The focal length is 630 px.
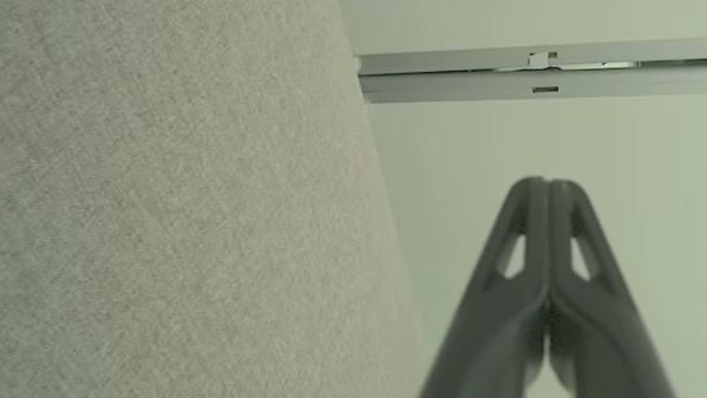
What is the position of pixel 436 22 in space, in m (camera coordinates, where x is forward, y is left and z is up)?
(0.782, -0.103, 0.224)

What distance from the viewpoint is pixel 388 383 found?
503 mm

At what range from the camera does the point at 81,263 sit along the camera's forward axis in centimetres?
22.0

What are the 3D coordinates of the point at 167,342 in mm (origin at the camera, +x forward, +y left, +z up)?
(257, 65, -52)

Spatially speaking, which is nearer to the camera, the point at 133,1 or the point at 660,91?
the point at 133,1

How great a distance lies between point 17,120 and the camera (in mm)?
199

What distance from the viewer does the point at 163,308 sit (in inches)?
10.00

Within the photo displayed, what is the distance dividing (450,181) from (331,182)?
537 mm

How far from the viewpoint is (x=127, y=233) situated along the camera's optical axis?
0.777 ft

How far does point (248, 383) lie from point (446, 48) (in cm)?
58.8

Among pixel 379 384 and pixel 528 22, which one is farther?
pixel 528 22

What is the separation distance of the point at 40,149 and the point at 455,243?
2.670 ft

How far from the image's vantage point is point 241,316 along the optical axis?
11.83 inches

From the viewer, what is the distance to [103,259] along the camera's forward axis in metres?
0.228

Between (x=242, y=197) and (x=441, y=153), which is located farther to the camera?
(x=441, y=153)

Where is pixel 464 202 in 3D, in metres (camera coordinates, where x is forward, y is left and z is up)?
(0.928, -0.165, -0.005)

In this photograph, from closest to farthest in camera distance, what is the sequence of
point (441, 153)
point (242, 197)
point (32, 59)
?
point (32, 59)
point (242, 197)
point (441, 153)

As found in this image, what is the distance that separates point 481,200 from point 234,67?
0.667 m

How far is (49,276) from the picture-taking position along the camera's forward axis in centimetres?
21.0

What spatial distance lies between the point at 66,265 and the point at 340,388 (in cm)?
22.7

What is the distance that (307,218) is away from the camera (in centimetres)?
36.6

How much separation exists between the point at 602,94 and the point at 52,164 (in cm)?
70.1

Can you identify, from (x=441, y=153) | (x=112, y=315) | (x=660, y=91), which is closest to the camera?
(x=112, y=315)
